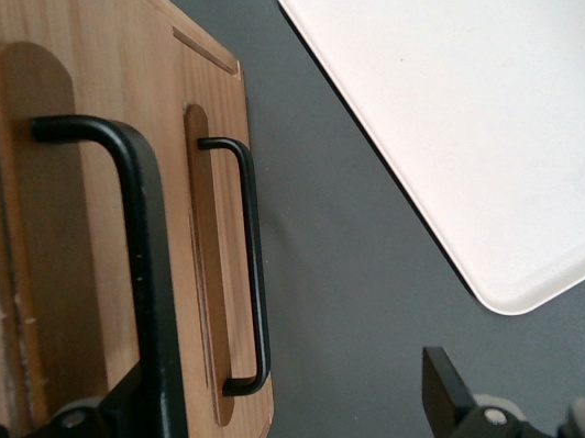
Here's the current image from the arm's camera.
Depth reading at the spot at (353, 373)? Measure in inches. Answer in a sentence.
The spot at (353, 373) appears at a camera distance of 16.0 inches.

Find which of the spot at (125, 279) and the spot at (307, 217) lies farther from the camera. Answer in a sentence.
For the spot at (125, 279) versus the spot at (307, 217), the deeper object is the spot at (307, 217).

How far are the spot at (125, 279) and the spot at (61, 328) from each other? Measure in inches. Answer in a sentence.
The spot at (61, 328) lies at a distance from the spot at (125, 279) of about 1.5 inches.

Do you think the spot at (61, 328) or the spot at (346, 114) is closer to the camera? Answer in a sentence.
Of the spot at (61, 328) and the spot at (346, 114), the one in front from the camera's view is the spot at (61, 328).

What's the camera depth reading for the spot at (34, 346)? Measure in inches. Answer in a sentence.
The z-distance from the camera to the spot at (34, 346) is 4.7 inches.

